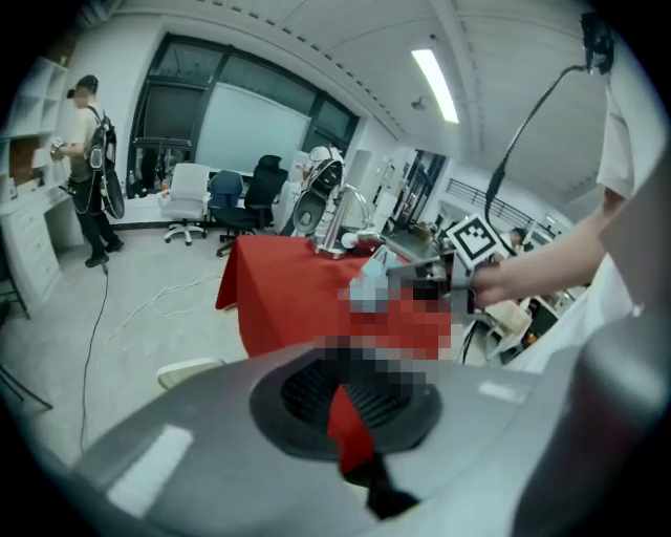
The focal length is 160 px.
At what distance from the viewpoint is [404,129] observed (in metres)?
2.942

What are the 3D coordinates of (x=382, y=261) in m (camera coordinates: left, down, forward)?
(-0.089, 0.001, 0.303)

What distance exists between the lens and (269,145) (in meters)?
2.093

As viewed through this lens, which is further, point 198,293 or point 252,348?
point 198,293

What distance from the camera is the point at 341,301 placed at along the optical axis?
0.370 m

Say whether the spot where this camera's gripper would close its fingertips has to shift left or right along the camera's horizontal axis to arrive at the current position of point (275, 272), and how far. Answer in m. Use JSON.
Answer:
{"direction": "left", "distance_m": 0.160}

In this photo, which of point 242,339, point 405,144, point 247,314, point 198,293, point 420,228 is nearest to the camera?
point 247,314

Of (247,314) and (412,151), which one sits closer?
(247,314)

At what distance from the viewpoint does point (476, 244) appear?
186 mm

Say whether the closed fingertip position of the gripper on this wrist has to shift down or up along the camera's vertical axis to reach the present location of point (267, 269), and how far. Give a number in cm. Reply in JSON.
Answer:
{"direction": "up", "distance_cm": 3.3}

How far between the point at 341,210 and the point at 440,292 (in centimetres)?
40.8

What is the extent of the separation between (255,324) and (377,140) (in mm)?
4030

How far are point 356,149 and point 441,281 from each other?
3.444 metres

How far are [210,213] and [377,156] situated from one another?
304.1 centimetres

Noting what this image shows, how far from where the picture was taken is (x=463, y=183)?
228.25 inches

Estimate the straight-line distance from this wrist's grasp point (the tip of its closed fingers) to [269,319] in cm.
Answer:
20.0

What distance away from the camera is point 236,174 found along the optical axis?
5.771 ft

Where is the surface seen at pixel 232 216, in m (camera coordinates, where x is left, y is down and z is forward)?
(1.072, -0.455, 1.416)

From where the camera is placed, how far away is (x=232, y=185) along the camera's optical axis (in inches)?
68.41

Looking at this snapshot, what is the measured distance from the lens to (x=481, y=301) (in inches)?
7.69

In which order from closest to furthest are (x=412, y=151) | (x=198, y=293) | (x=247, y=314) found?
(x=247, y=314), (x=198, y=293), (x=412, y=151)

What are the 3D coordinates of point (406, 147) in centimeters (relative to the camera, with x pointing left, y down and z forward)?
(-187.5, -307.3, 352.4)

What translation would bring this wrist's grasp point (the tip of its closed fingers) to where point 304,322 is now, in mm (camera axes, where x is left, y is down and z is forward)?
(68, 61, 168)

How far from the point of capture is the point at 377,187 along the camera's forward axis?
3.152 meters

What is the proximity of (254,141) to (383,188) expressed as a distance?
8.845 feet

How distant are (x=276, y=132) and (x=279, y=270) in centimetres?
278.1

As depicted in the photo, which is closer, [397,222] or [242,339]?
[242,339]
